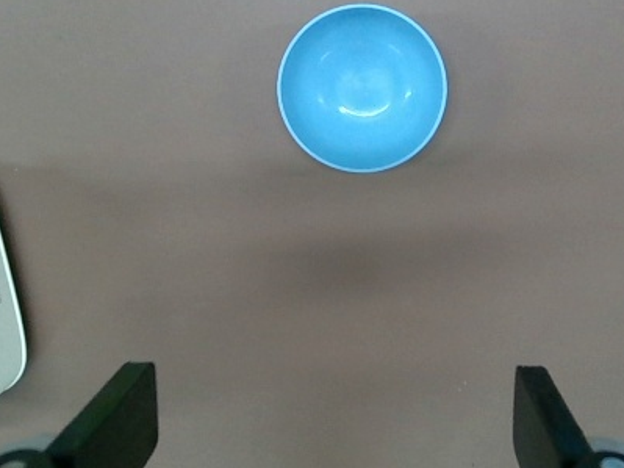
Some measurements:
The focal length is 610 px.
According to the wrist camera, the blue bowl at pixel (363, 86) sits relative to the claw's center line at 0.084 meters up.
For the fingertips to be even with the blue bowl at pixel (363, 86), the arm must advance 0.363 meters.
